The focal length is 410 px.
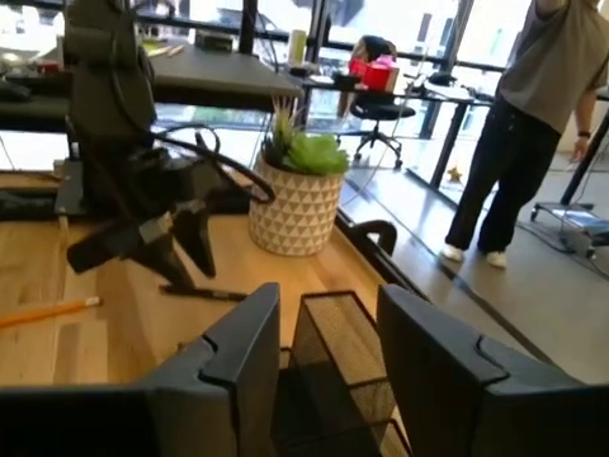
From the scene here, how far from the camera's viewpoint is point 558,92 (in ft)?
6.11

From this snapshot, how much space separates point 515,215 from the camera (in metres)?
2.29

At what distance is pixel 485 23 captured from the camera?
3886 mm

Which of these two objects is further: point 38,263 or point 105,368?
point 38,263

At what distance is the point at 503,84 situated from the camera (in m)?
2.03

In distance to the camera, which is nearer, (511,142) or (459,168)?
(511,142)

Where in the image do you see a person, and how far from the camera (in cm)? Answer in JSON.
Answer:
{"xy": [532, 121], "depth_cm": 195.8}

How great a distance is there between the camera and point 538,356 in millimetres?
1809

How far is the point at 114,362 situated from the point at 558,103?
2.12 m

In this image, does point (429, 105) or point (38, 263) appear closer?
point (38, 263)

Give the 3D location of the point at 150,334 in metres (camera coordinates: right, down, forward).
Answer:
(-0.159, 0.109, 0.419)

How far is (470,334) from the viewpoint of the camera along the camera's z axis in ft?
0.25

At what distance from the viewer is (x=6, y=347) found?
1.224ft

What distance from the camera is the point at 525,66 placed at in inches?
75.38

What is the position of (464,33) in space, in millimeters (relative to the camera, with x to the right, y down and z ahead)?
(1497, -1822, 3874)

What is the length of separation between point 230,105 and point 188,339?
0.61 meters

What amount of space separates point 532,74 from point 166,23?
240.4 cm

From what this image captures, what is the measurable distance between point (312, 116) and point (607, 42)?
2.12m
